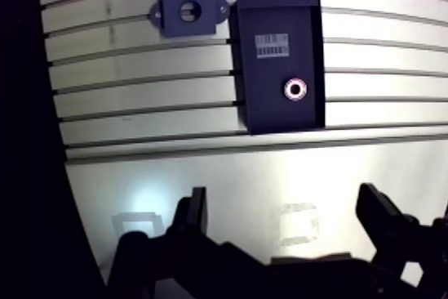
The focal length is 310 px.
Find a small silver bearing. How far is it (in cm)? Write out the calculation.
Location: (295, 89)
Opposite edges: (295, 78), (295, 100)
Size in pixels = 100 - 78 = 22 px
Actual size: about 3.5 cm
Distance from the camera = focal length * actual size / size in pixels = 310 * 3.5 / 22 = 49.3 cm
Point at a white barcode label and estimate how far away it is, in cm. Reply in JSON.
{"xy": [272, 46], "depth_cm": 45.5}
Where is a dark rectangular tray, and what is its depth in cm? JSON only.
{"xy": [280, 110], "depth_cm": 49.6}
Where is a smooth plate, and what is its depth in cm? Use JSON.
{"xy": [210, 176], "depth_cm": 53.3}
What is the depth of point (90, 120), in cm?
49.3
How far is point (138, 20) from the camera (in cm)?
43.8
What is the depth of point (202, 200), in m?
0.149
